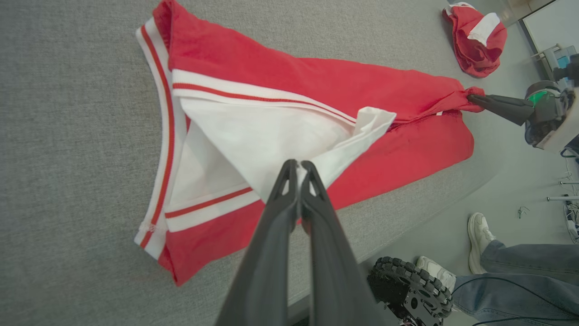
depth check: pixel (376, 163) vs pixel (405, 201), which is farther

pixel (405, 201)

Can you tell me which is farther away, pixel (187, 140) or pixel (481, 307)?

pixel (481, 307)

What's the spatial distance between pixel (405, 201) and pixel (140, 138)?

28.7 centimetres

